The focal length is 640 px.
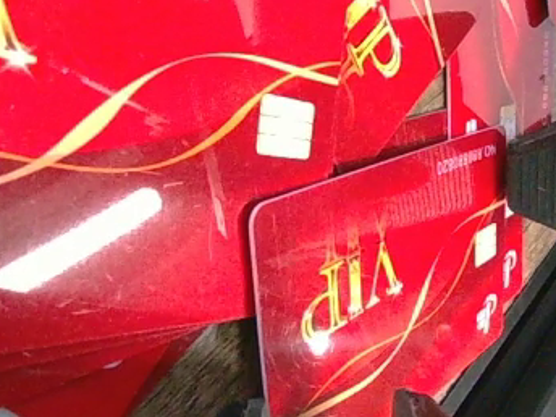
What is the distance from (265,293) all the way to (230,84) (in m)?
0.03

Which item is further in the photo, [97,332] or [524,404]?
[524,404]

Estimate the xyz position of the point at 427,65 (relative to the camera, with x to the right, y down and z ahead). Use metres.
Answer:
(0.028, -0.027, 0.118)

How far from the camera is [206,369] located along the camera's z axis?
9.2 centimetres

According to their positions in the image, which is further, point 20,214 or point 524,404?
point 524,404

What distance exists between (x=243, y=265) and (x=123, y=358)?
0.79 inches

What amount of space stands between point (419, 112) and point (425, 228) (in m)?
0.02

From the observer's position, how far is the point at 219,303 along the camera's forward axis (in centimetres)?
8.7

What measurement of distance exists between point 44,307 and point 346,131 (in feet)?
0.18

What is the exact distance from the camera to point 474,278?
14.2cm

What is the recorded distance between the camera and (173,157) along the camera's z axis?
0.08m

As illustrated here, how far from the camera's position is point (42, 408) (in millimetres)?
73

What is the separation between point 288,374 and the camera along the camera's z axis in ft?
0.32

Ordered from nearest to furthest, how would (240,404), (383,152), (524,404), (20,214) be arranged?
(20,214), (240,404), (383,152), (524,404)

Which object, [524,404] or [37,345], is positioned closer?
[37,345]

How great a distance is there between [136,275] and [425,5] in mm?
74

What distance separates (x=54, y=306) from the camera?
7.0 centimetres

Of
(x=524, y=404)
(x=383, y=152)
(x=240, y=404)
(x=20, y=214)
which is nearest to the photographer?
(x=20, y=214)

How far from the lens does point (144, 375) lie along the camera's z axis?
8.3 centimetres

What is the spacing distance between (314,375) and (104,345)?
0.129 ft

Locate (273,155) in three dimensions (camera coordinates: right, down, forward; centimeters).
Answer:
(0.0, -0.7, 9.0)

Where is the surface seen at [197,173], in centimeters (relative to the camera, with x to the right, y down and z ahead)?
(-1.0, -0.4, 8.1)

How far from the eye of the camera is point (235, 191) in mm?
86
